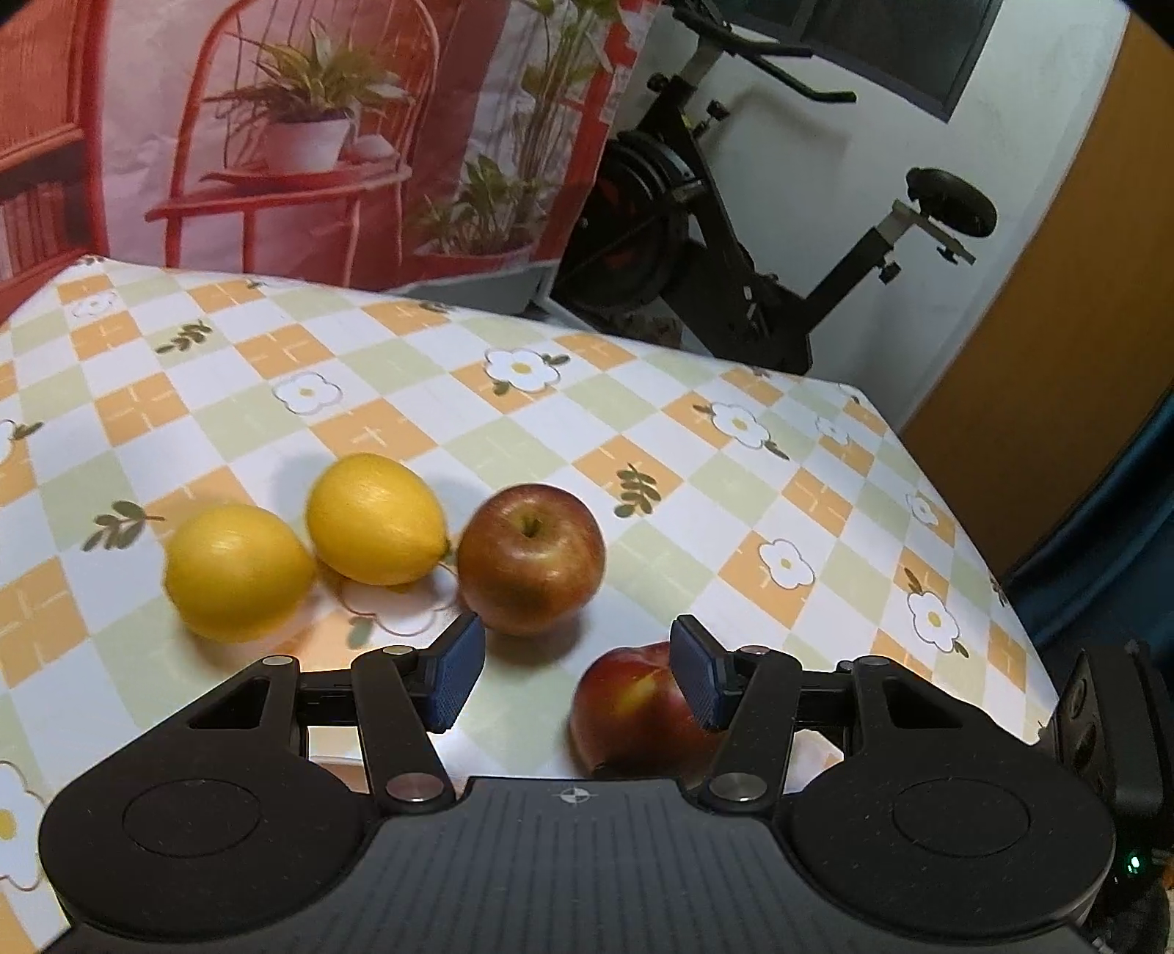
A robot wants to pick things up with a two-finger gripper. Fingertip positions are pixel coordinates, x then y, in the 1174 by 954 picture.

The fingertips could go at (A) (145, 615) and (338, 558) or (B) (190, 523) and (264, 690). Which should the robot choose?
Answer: B

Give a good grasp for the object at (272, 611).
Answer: [[159, 573], [332, 591]]

